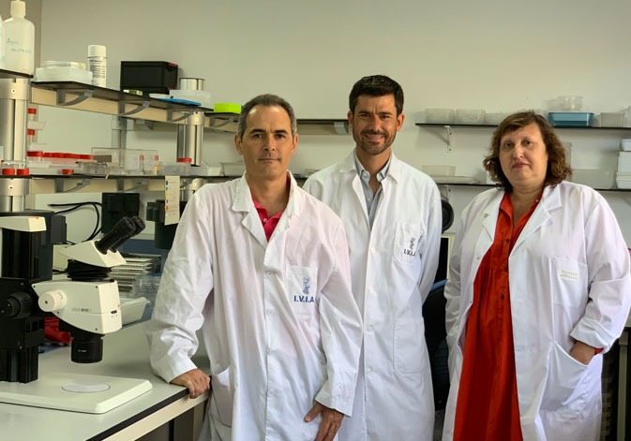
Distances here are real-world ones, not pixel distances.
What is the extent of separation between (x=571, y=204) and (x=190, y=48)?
2.96 m

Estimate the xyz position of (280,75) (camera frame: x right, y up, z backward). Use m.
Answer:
(-0.21, 0.88, -4.30)

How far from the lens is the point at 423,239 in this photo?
2.29 m

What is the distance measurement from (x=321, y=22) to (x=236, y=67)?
59 cm

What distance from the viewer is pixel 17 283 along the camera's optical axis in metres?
1.64

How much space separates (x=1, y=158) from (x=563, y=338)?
1776 millimetres

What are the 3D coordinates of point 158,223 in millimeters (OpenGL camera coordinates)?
(-664, -12, -2998)

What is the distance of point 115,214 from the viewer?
3648 millimetres

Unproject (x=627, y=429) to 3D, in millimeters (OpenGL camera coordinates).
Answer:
(1214, -813, -2748)

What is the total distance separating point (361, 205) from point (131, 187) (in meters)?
1.29

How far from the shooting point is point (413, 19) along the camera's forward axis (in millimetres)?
4074

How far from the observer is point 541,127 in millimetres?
2178

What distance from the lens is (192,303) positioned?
1782 millimetres

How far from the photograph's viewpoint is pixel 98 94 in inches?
114

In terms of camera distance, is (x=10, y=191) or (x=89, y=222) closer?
(x=10, y=191)

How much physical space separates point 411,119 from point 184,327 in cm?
265

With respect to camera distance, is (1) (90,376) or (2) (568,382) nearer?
(1) (90,376)

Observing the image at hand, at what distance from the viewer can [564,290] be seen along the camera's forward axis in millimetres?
2039

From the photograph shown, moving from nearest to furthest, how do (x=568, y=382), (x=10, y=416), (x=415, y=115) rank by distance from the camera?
(x=10, y=416)
(x=568, y=382)
(x=415, y=115)

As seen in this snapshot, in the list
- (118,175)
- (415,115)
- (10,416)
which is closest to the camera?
(10,416)

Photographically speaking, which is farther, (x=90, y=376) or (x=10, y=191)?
(x=10, y=191)

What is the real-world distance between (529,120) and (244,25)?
102 inches

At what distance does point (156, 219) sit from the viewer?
2.93 metres
